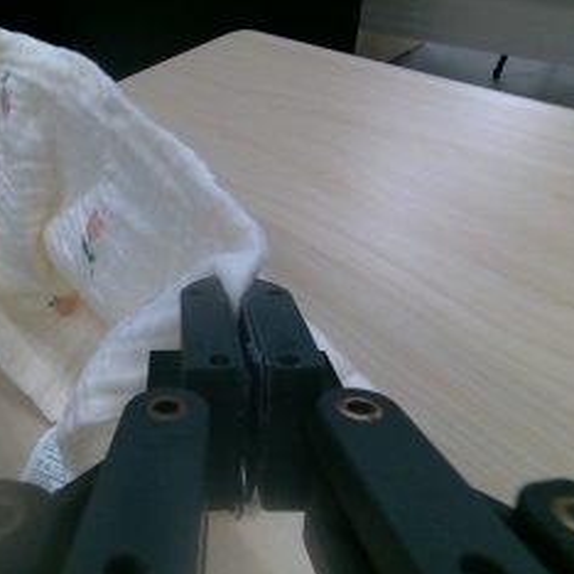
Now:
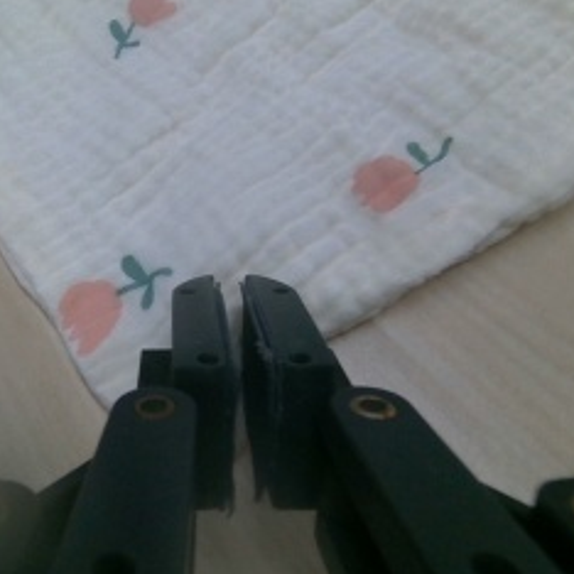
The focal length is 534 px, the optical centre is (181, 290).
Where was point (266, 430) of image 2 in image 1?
on the gripper
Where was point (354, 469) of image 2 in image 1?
on the gripper
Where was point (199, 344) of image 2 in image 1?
on the gripper
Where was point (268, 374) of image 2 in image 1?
on the gripper
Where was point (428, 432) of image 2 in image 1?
on the gripper
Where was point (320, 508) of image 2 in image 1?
on the gripper
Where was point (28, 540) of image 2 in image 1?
on the gripper
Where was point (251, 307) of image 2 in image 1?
on the gripper
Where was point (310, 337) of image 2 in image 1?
on the gripper
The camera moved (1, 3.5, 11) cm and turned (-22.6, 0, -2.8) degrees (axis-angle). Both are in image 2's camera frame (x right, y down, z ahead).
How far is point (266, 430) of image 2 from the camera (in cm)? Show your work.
Same point in image 1: it moves with the camera, so can't triangulate
Depth by eye ≈ 7.8 cm
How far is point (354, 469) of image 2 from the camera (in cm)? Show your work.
Same point in image 1: it moves with the camera, so can't triangulate
Depth by eye ≈ 6.2 cm
